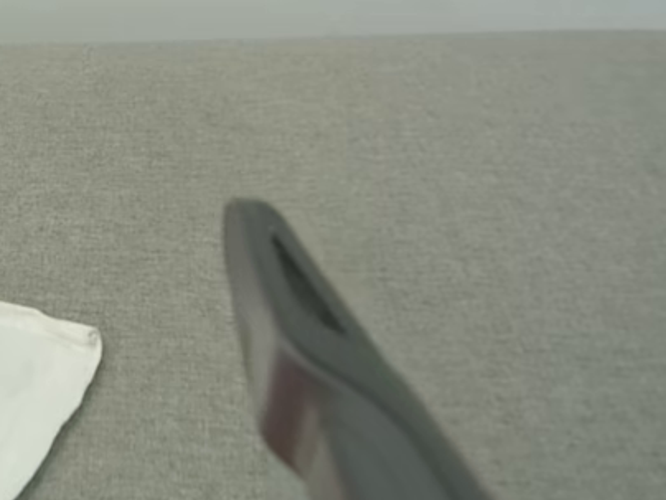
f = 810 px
the spot at 124,198 camera depth: 33 cm.
the spot at 35,75 camera depth: 41 cm.
the spot at 564,9 camera depth: 66 cm.
the spot at 218,413 camera depth: 26 cm.
the spot at 422,96 camera depth: 42 cm.
the spot at 501,382 camera depth: 29 cm.
camera range to the spot at 485,456: 27 cm.
